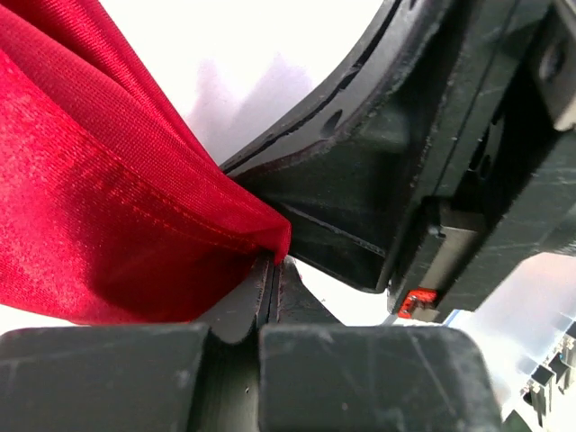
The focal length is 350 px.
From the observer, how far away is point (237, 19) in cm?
13.0

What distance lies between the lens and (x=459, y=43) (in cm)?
5.9

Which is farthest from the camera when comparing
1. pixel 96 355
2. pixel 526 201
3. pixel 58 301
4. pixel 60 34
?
pixel 58 301

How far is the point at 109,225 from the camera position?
0.11m

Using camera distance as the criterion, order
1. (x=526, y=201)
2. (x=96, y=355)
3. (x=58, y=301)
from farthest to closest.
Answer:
(x=58, y=301), (x=526, y=201), (x=96, y=355)

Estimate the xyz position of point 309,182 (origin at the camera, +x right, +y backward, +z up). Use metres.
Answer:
(0.006, -0.108, 0.012)

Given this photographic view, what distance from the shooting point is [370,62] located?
0.285ft

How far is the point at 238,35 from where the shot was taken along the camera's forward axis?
0.13m

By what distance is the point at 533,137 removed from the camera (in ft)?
0.20

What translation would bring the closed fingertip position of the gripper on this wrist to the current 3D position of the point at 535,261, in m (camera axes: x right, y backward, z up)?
(0.303, -0.273, -0.033)

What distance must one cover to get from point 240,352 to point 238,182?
0.277ft

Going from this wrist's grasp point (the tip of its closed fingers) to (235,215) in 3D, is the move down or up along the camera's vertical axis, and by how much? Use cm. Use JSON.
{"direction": "up", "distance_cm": 1.8}

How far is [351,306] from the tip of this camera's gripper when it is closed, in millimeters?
116

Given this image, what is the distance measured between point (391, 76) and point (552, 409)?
1.02 m

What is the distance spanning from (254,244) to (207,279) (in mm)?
23

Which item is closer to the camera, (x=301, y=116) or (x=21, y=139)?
(x=21, y=139)

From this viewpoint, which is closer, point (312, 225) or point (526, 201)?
point (526, 201)

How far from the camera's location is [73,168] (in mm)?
94

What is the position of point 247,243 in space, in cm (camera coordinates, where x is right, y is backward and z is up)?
(-1.6, -13.3, -0.8)

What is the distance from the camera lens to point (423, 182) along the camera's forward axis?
0.271ft

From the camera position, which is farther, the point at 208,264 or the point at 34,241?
the point at 208,264

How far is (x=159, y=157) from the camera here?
0.335 ft

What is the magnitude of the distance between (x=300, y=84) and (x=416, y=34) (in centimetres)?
9.8

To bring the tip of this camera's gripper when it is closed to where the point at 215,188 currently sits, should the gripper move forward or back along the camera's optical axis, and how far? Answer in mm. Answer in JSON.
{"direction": "back", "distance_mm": 37}

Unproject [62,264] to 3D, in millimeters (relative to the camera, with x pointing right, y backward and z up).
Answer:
(-72, -109, -14)

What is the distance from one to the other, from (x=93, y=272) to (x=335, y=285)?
14.7cm

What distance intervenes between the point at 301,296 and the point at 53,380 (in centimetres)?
6.9
